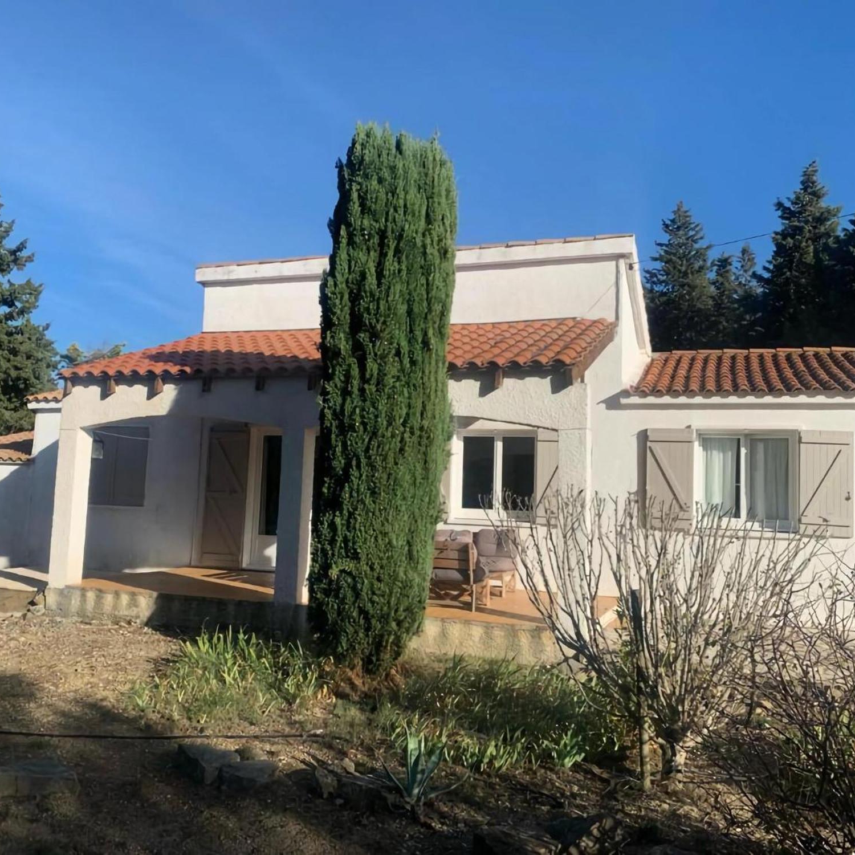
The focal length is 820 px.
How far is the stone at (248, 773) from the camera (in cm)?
487.5
